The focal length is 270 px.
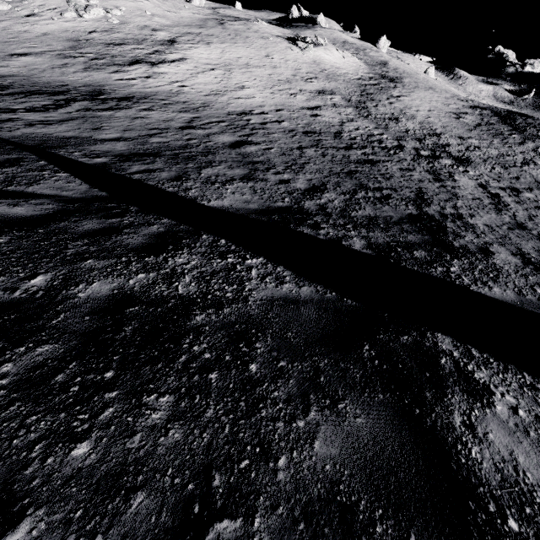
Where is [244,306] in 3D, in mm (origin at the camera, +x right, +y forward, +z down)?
(-311, 3268, 444)

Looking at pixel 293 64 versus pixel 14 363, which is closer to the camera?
pixel 14 363

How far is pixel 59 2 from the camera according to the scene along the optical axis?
25453mm

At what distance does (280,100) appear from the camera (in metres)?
20.7

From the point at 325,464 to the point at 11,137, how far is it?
42.3 ft

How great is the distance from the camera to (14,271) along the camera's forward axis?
3100mm

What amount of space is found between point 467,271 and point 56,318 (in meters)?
6.69

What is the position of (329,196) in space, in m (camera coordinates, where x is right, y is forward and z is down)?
(1.85, 8.39, -2.29)

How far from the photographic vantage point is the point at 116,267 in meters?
3.49

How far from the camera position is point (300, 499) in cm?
150

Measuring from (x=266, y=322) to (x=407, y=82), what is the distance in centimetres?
4646

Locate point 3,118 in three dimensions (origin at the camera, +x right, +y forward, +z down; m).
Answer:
(-10.75, 10.90, -6.11)

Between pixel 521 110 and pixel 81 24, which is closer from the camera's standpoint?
pixel 81 24

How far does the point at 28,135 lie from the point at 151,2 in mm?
33403

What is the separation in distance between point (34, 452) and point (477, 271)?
6.97 meters

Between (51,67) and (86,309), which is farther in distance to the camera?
(51,67)

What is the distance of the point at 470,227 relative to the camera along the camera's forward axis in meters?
7.95

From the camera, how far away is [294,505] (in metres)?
1.47

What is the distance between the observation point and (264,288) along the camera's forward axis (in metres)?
3.72

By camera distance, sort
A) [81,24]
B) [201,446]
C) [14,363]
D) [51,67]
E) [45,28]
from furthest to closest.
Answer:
[81,24]
[45,28]
[51,67]
[14,363]
[201,446]

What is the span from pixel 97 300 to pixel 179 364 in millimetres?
1360

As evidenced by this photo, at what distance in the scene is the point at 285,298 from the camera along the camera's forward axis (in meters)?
3.61

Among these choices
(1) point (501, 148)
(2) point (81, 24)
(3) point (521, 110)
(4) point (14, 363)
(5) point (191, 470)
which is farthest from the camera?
(3) point (521, 110)
